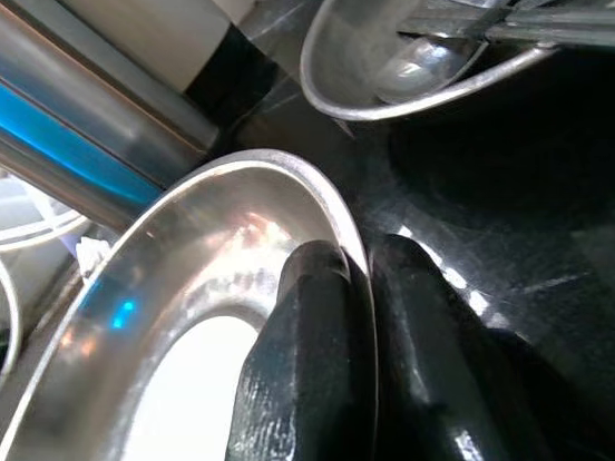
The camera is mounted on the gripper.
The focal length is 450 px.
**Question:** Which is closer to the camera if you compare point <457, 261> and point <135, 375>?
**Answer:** Point <457, 261>.

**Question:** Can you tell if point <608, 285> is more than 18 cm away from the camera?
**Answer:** No.

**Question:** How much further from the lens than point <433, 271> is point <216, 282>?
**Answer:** Around 10.7 cm.

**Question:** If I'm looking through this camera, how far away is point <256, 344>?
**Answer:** Around 6.7 cm.

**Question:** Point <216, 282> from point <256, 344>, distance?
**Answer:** Around 12.4 cm.

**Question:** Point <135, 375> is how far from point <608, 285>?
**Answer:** Around 18.6 cm.

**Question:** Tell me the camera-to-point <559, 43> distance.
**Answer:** Around 8.6 cm.

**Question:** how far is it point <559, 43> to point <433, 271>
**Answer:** Around 5.1 cm.

